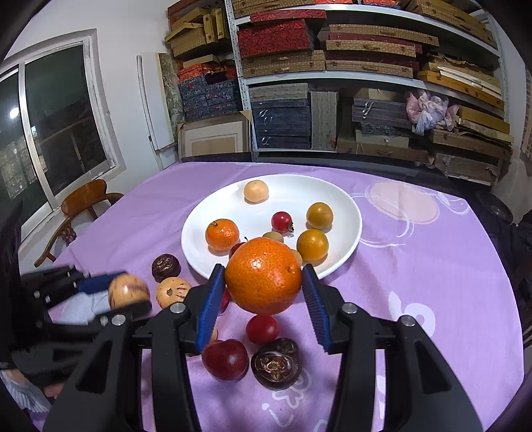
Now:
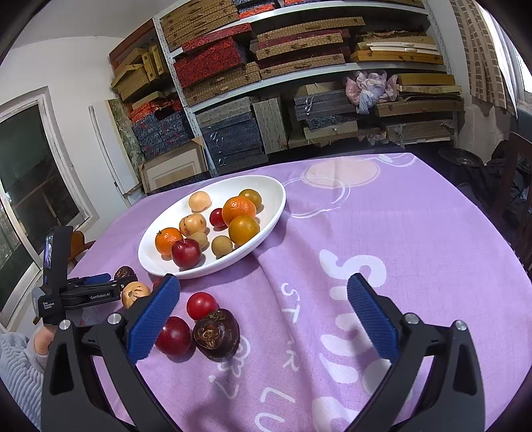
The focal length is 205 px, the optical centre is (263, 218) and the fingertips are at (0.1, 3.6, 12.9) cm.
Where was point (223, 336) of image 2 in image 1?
[290, 371]
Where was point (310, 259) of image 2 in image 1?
[378, 298]
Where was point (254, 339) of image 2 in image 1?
[316, 374]
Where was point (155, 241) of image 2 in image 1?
[207, 231]
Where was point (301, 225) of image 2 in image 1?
[370, 255]
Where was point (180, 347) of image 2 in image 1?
[234, 372]
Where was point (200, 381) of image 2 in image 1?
[251, 407]
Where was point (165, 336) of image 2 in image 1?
[219, 357]
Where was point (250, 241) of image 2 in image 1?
[324, 264]
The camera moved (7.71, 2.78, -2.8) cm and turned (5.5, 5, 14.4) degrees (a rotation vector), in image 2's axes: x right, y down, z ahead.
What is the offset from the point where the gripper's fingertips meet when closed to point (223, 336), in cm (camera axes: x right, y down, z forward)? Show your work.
Match in image 1: (290, 371)
Lens distortion: too large to triangulate
Depth ≈ 15.4 cm
Right of the camera ≈ -3.5 cm
Down from the camera ≈ 10.2 cm
From the fingertips = (right, down, depth) − fingertips = (-3.5, 10.2, 15.4) − (0.1, 3.6, 12.9) = (-3.6, 6.6, 2.5) cm
Between the fingers? no
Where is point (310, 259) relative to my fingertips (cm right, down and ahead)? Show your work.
Match in image 1: (378, 298)
Lens distortion: too large to triangulate
Depth ≈ 21.2 cm
Right of the camera ≈ 5.0 cm
Down from the camera ≈ 4.3 cm
From the fingertips = (right, down, depth) − fingertips = (5.0, 4.3, 21.2) − (0.1, 3.6, 12.9) = (4.9, 0.7, 8.3) cm
Between the fingers? no
